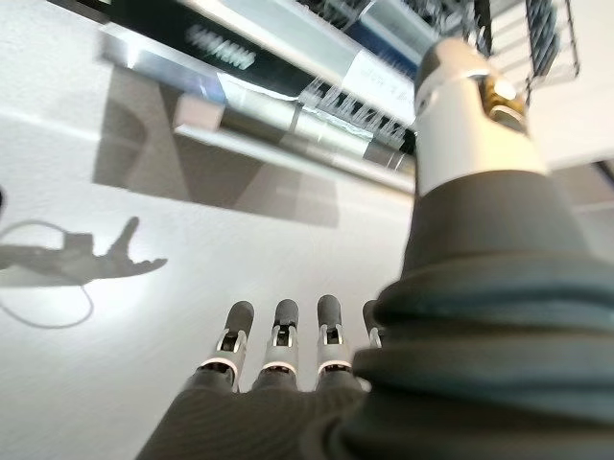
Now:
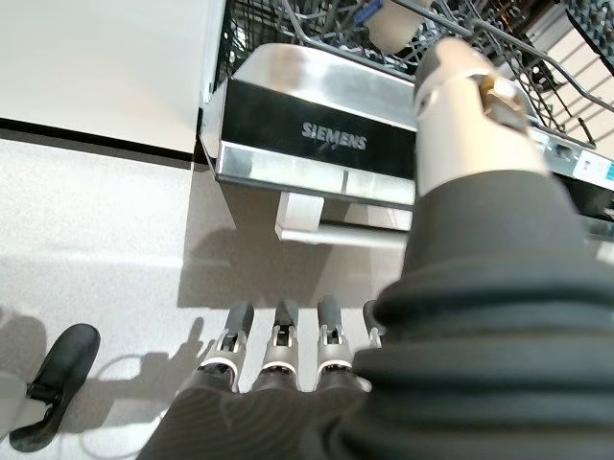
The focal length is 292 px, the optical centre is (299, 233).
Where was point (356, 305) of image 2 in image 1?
[275, 215]
